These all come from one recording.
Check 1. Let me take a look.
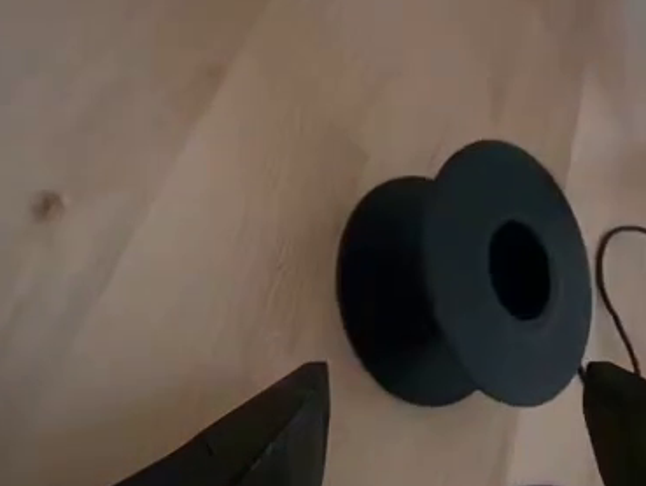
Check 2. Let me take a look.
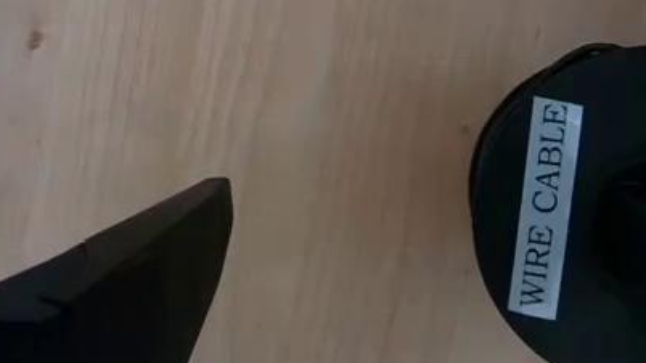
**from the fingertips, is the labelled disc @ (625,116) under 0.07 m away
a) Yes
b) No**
a) Yes

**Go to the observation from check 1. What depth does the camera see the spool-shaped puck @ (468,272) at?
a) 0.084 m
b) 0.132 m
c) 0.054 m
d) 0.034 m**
b) 0.132 m

